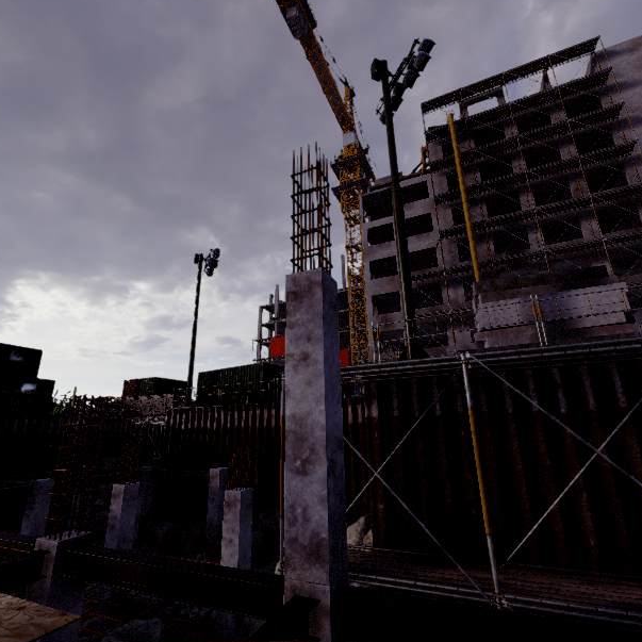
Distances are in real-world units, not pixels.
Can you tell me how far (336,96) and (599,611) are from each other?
61603mm

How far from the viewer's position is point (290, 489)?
434 cm

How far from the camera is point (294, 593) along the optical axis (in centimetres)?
398

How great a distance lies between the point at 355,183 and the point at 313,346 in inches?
2090

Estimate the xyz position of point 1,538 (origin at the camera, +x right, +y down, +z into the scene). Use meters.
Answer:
(-6.21, 4.23, 6.64)

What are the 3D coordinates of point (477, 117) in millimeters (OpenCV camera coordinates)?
(15862, -20589, 34667)

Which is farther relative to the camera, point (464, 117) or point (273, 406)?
point (464, 117)

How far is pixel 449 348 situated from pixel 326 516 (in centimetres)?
2932

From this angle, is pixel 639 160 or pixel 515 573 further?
pixel 639 160

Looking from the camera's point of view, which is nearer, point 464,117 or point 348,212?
point 464,117

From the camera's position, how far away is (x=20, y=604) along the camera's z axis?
3879mm

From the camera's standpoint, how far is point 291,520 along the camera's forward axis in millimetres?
4226

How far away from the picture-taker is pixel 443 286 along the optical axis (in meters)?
32.7

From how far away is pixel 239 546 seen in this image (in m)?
9.69

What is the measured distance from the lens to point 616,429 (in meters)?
6.47

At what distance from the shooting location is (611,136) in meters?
31.3

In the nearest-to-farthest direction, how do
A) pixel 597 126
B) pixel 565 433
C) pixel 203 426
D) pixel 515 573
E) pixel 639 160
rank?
1. pixel 515 573
2. pixel 565 433
3. pixel 203 426
4. pixel 639 160
5. pixel 597 126

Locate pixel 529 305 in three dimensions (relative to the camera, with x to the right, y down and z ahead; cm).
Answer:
(662, -49, 1073)

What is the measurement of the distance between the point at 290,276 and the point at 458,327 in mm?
29030

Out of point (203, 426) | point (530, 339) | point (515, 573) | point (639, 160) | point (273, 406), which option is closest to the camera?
point (515, 573)

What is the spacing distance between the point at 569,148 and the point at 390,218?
16988mm

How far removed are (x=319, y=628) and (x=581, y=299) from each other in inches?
431

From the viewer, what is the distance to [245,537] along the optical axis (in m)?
10.00
